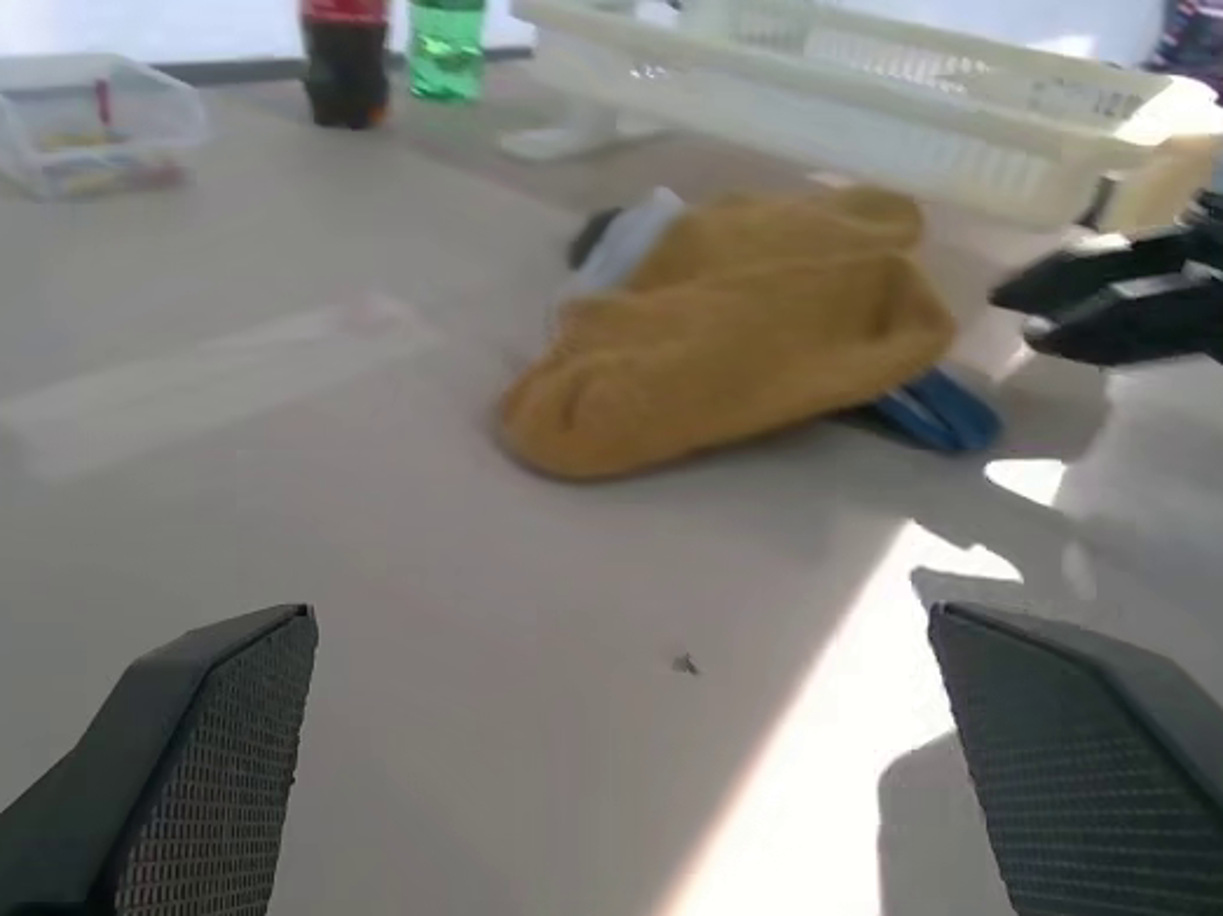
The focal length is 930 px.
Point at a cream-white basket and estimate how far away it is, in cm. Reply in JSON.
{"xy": [1001, 130], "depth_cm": 42.7}
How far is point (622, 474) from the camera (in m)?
0.336
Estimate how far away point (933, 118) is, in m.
0.444
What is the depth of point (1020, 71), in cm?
61.4
